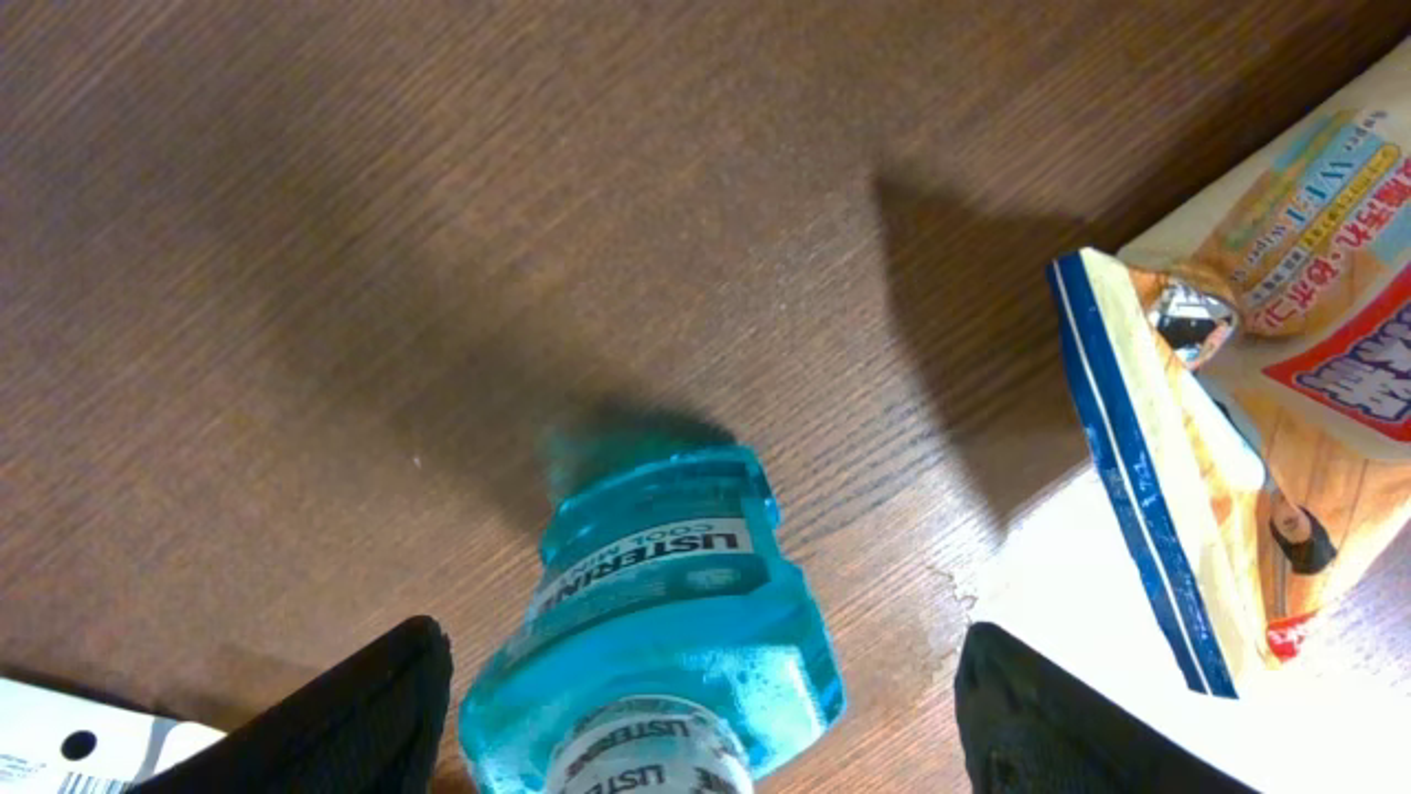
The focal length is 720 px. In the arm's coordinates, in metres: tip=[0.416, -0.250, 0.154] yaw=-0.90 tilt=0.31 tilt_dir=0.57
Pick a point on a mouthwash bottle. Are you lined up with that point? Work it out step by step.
Mouthwash bottle: pixel (658, 687)
Spot straight below the gripper: (693, 562)
Offset right in the image ≈ -0.006 m
Offset up in the image ≈ -0.017 m
Image right, in the arm's axes = (cos(yaw), sin(yaw)) = (cos(-0.90), sin(-0.90)) = (0.622, -0.783)
Image up, in the arm's axes = (-sin(yaw), cos(yaw)) = (0.783, 0.622)
Move = offset right × image right + offset up × image up = -0.006 × (0.622, -0.783) + (-0.017) × (0.783, 0.622) = (-0.017, -0.006) m
Goal = tip + move = (0.416, -0.250) + (-0.017, -0.006) = (0.399, -0.256) m
Distance to move = √((-0.017)² + (-0.006)²) = 0.018 m
Lined up (within 0.02 m)? 0.018 < 0.02, so yes
